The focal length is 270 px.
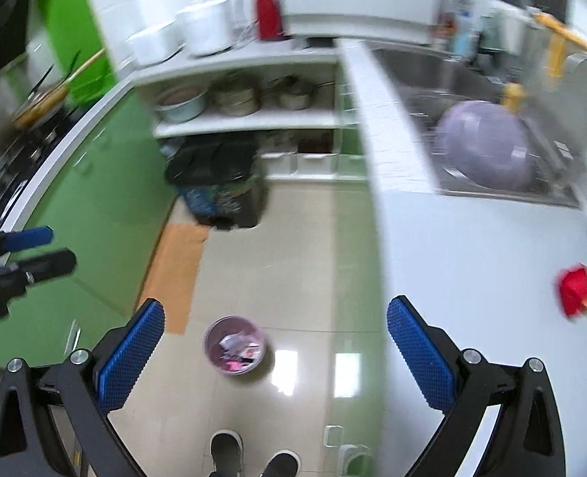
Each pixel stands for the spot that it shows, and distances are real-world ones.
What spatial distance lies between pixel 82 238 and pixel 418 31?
1452mm

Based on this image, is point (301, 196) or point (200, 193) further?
point (301, 196)

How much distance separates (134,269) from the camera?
110.5 cm

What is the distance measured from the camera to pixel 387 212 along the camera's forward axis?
321mm

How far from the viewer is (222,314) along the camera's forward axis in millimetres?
1106

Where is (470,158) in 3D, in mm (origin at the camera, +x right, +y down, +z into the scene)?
(306, -131, 371)

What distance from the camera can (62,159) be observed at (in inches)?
23.87

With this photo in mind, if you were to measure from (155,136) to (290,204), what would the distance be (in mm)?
809

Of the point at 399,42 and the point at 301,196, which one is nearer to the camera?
the point at 399,42

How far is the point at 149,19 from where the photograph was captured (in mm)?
889

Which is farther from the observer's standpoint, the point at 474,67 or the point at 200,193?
the point at 200,193

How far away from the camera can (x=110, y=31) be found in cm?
70.5

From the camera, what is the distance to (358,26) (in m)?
0.72

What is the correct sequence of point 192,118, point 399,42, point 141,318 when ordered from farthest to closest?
point 192,118
point 399,42
point 141,318

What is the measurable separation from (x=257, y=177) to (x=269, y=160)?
0.15 m

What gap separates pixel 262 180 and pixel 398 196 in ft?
3.79

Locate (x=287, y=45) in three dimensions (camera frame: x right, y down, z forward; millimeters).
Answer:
(-9, -779, 885)

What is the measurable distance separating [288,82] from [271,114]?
190 millimetres

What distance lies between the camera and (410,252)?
288mm

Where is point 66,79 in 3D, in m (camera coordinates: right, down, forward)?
(-0.937, -0.660, 0.661)

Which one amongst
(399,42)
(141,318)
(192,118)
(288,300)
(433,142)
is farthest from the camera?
(192,118)

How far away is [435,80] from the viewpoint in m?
0.78

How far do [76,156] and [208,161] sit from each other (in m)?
0.58
